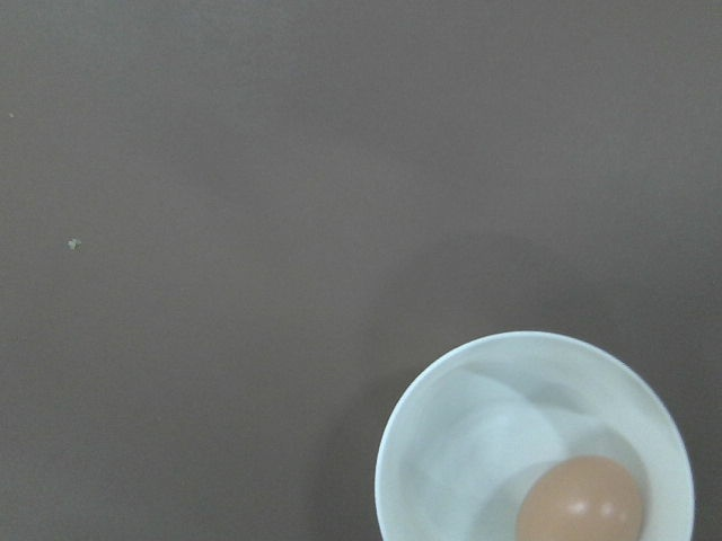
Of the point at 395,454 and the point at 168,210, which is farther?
the point at 168,210

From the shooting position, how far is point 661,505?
0.639 feet

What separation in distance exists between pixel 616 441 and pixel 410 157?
0.16m

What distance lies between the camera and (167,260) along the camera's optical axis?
25.1cm

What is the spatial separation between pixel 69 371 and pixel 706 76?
0.34m

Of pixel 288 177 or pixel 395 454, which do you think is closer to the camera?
pixel 395 454

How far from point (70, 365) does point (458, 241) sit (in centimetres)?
19.2

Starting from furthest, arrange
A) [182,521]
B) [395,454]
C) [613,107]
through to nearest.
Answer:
[613,107], [182,521], [395,454]

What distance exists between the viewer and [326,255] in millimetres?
250

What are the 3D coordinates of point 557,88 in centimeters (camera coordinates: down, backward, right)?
(-9.2, -26.0, 9.7)

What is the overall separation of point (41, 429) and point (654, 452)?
0.867 ft

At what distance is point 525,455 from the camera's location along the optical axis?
23.3 centimetres

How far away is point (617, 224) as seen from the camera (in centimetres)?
25.1

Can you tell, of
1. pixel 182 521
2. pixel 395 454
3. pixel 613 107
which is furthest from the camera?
pixel 613 107

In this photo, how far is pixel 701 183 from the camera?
25.3 centimetres

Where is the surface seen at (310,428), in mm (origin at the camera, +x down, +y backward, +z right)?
(71, -240, -23)

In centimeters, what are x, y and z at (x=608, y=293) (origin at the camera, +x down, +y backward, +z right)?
(0.9, -24.7, 11.6)

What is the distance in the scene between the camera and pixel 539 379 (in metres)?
0.23

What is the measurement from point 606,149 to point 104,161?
0.25 m

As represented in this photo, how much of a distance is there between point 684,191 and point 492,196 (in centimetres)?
9.3

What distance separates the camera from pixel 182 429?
241 mm

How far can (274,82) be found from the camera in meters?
0.26
